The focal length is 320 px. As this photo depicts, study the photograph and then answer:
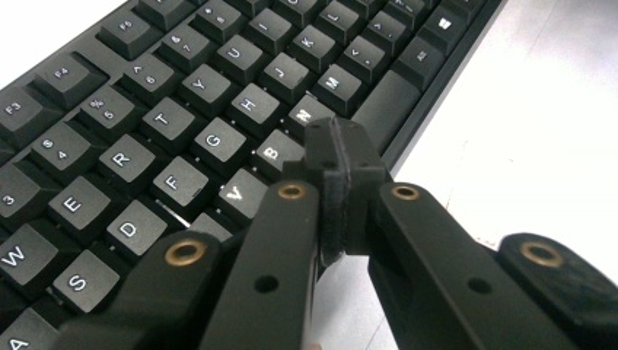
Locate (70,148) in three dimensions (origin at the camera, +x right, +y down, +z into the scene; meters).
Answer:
(-0.078, -0.009, 0.102)

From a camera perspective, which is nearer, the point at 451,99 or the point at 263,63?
the point at 263,63

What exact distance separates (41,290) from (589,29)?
0.28 meters

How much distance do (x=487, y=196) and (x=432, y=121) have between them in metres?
0.04

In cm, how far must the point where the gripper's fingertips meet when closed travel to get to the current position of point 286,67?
4.2

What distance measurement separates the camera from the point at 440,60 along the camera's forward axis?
0.448 feet

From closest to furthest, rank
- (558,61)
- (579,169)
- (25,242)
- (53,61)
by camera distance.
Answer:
(25,242), (53,61), (579,169), (558,61)

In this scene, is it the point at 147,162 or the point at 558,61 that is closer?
the point at 147,162

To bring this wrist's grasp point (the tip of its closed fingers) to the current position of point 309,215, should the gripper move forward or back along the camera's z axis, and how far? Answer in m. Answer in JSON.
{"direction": "back", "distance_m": 0.039}

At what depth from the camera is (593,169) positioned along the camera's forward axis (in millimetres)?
145

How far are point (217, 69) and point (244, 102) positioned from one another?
0.068ft

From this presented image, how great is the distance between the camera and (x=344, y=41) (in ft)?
0.44

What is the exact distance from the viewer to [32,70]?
114mm

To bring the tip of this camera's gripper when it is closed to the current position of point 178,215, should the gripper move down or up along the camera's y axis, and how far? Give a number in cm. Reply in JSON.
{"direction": "down", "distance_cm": 1.8}

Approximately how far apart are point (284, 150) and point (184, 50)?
56 mm

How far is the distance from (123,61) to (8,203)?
0.06 m

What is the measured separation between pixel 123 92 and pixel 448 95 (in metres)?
0.14

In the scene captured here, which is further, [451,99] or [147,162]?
[451,99]

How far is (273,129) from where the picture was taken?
118 mm

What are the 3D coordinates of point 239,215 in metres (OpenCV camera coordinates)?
(-0.022, 0.013, 0.102)

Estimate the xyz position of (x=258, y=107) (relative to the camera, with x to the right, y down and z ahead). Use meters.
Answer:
(-0.018, -0.025, 0.115)

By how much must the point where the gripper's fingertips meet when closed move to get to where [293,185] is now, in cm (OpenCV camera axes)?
(-0.9, 0.7, -2.9)

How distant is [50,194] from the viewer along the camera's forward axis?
3.89 inches

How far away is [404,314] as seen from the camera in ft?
0.21

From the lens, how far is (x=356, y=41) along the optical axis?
0.431ft

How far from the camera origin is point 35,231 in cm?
9.3

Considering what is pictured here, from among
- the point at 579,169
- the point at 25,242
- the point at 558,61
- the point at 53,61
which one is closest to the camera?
the point at 25,242
